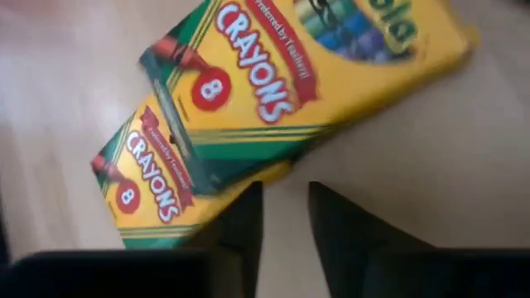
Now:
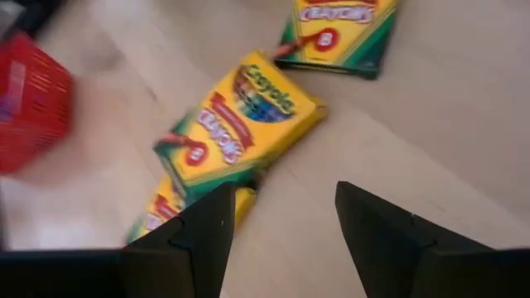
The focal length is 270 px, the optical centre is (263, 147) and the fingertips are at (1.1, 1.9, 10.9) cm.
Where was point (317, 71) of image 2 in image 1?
out of view
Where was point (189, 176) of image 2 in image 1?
[195, 127]
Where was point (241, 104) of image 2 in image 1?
[304, 8]
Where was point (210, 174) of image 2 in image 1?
[230, 132]
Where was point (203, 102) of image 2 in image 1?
out of view
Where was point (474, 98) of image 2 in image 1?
out of view
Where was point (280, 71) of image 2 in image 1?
out of view
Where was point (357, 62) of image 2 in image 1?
out of view
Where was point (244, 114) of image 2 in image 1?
[307, 31]
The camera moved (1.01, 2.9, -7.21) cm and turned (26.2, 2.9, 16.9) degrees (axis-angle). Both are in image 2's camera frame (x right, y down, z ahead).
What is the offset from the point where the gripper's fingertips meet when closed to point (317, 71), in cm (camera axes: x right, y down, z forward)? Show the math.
In image 1: out of view, so can't triangulate
Depth by eye ≈ 18.3 cm
Right of the camera = (x - centre x) * depth / focal length = (317 - 263) * 18.3 / 270 = 3.7 cm
Down from the camera = (y - centre y) * depth / focal length = (71 - 147) * 18.3 / 270 = -5.2 cm
From the fingertips = (right, down, depth) - fingertips = (3.7, -5.2, 18.3) - (1.1, 1.9, 10.9) = (2.6, -7.1, 7.4) cm
Between the fingers? no
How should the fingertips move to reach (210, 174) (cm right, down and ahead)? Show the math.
In image 1: (230, 132)
Lens distortion: small
Corrected for the turn = (230, 132) rotated by (-26.2, -2.9, -16.9) degrees = (229, 274)
Shift in y = 274 - 174 = 100 px
Pixels from centre = 274 - 147 = 127 px
Depth = (focal length * move down - pixels from centre * move ahead) / shift = (270 * 2.9 - 127 * (-7.21)) / 100 = (783 - (-915.67)) / 100 = 1698.67 / 100 = 17.0 cm
Right of the camera = (x - centre x) * depth / focal length = (210 - 263) * 17.0 / 270 = -3.3 cm
Down from the camera = (y - centre y) * depth / focal length = (174 - 147) * 17.0 / 270 = 1.7 cm
From the fingertips = (right, down, depth) - fingertips = (-3.3, 1.7, 17.0) - (1.1, 1.9, 10.9) = (-4.4, -0.2, 6.1) cm
Between the fingers? no
